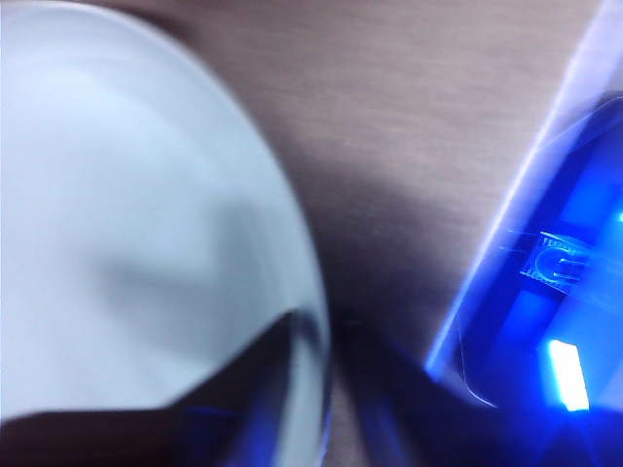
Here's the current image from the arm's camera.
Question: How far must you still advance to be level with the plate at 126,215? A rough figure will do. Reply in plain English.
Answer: About 25 mm, forward only.

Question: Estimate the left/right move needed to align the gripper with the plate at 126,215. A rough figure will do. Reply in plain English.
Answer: For the plate at 126,215: 64 mm left.

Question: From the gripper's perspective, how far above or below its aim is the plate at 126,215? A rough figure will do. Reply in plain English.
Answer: Move 26 mm up.

